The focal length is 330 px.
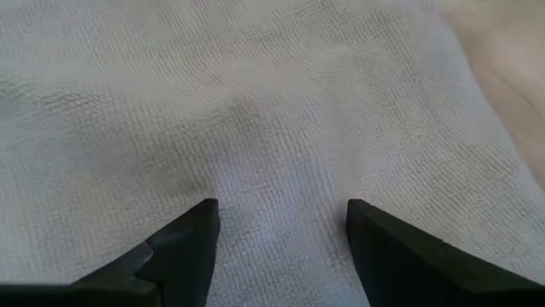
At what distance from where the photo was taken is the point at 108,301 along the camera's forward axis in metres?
0.038

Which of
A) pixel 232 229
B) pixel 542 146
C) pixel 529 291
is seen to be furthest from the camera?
pixel 542 146

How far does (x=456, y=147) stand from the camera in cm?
13.7

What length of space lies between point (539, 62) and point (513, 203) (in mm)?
86

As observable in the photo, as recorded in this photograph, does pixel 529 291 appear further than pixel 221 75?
No

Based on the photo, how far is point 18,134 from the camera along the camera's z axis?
102 mm

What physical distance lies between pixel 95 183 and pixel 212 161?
0.038 metres

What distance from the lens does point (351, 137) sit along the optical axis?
0.130 metres

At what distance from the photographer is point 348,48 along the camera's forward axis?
0.145m

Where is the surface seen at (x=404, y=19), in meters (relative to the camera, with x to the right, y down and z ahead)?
(0.060, -0.061, 0.156)

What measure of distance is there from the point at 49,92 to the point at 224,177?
66 millimetres

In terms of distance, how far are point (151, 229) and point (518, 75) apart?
0.181 m

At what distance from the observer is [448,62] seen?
0.506ft

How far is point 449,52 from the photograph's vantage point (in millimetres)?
156

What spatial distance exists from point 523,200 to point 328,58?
0.095 metres

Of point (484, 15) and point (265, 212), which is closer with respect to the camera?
point (265, 212)

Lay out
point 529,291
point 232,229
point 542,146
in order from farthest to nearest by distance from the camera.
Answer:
point 542,146
point 232,229
point 529,291

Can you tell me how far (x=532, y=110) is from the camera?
0.526 ft

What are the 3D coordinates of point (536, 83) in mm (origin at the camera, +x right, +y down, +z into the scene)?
(127, -34, 167)

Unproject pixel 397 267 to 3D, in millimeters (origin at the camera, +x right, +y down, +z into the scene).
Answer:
(29, 27, 78)

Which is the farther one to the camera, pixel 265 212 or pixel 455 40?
pixel 455 40

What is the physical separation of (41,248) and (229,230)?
56mm

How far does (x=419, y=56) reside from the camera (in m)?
0.151
